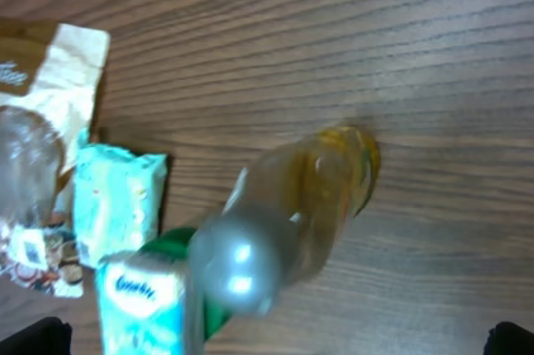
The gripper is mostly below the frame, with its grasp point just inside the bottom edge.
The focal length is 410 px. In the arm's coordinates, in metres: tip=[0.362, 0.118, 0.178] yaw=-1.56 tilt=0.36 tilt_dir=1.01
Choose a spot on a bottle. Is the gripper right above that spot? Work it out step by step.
Bottle: pixel (261, 245)
Going straight down, the gripper lands at: (378, 182)
Offset right in the image ≈ -0.016 m
Offset up in the image ≈ 0.013 m, ignoring height (the point only appears below the landing spot because of the viewpoint)
Image right, in the arm's axes = (cos(yaw), sin(yaw)) = (cos(-1.56), sin(-1.56)) = (0.011, -1.000)
Image up, in the arm's axes = (-sin(yaw), cos(yaw)) = (1.000, 0.011)
Move = offset right · image right + offset up · image up = -0.016 · (0.011, -1.000) + 0.013 · (1.000, 0.011) = (0.013, 0.016) m
New position = tip + move = (0.362, 0.118) + (0.013, 0.016) = (0.375, 0.134) m
Length of the move = √(0.013² + 0.016²) = 0.021 m
Lined up (within 0.02 m)? 0.021 ≥ 0.02, so no
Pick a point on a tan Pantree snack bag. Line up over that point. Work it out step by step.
Tan Pantree snack bag: pixel (24, 65)
Going straight down, the gripper lands at: (378, 182)
Offset right in the image ≈ -0.267 m
Offset up in the image ≈ 0.077 m
Image right, in the arm's axes = (cos(yaw), sin(yaw)) = (cos(-1.56), sin(-1.56)) = (0.011, -1.000)
Image up, in the arm's axes = (-sin(yaw), cos(yaw)) = (1.000, 0.011)
Move = offset right · image right + offset up · image up = -0.267 · (0.011, -1.000) + 0.077 · (1.000, 0.011) = (0.074, 0.268) m
New position = tip + move = (0.362, 0.118) + (0.074, 0.268) = (0.436, 0.386) m
Length of the move = √(0.074² + 0.268²) = 0.278 m
Lined up before moving (within 0.02 m)? 0.278 ≥ 0.02, so no
